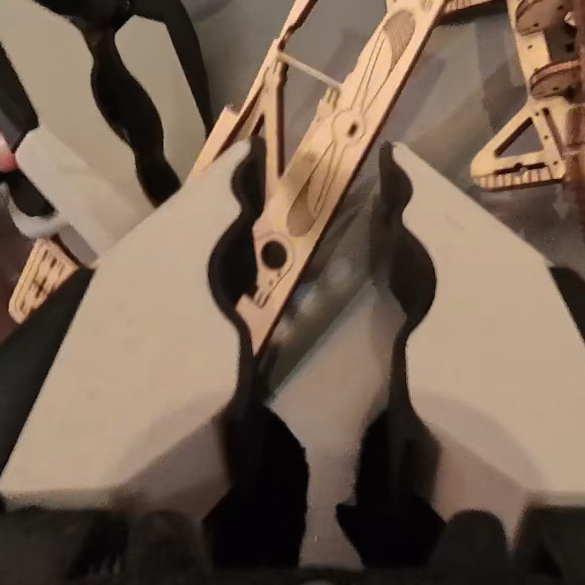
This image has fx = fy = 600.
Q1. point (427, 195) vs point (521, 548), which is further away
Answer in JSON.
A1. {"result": "point (427, 195)"}

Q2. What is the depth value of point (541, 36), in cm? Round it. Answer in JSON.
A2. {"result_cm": 13}

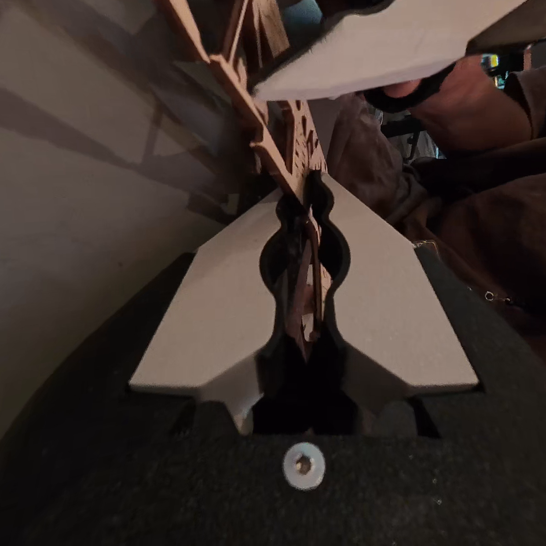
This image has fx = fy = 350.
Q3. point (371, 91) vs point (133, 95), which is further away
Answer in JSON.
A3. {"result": "point (371, 91)"}

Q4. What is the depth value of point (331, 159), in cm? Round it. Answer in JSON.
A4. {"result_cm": 22}

